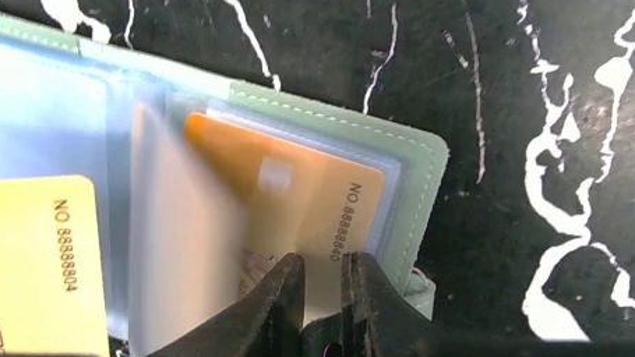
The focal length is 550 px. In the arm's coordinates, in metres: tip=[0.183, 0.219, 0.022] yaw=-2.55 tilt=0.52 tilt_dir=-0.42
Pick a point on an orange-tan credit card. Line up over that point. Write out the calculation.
Orange-tan credit card: pixel (3, 254)
Where the gripper would land: (324, 259)
Gap right in the image: about -0.054 m
Gap up in the image: about 0.020 m
Image right, in the arm's axes = (cos(yaw), sin(yaw)) = (cos(-2.55), sin(-2.55)) = (-0.830, -0.558)
Image up, in the arm's axes = (-sin(yaw), cos(yaw)) = (0.558, -0.830)
Move = gap right * image right + gap up * image up = -0.054 * (-0.830, -0.558) + 0.020 * (0.558, -0.830) = (0.056, 0.014) m
Target = tip + move = (0.183, 0.219) + (0.056, 0.014) = (0.239, 0.233) m
Distance to move = sqrt(0.056^2 + 0.014^2) = 0.058 m
Lined up before the move (within 0.02 m)? 0.058 >= 0.02, so no
